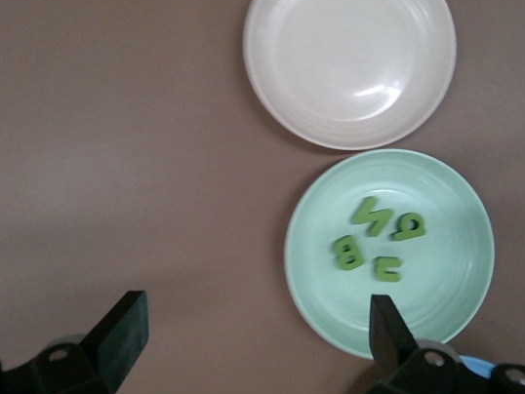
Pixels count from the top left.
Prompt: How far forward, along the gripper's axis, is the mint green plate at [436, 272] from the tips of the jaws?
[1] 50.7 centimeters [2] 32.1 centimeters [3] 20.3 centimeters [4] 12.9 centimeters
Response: [3] 20.3 centimeters

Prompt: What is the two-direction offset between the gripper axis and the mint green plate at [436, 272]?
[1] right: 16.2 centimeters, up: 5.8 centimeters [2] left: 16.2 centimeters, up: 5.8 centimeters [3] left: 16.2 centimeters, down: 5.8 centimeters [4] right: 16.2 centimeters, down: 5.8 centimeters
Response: [4] right: 16.2 centimeters, down: 5.8 centimeters

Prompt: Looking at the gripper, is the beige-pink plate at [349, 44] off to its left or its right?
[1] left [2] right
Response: [2] right

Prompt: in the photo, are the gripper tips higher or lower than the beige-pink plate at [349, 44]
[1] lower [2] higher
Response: [1] lower

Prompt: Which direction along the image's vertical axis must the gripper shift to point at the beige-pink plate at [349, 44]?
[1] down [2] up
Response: [2] up

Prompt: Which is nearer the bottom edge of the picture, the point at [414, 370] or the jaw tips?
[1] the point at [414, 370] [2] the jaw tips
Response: [1] the point at [414, 370]

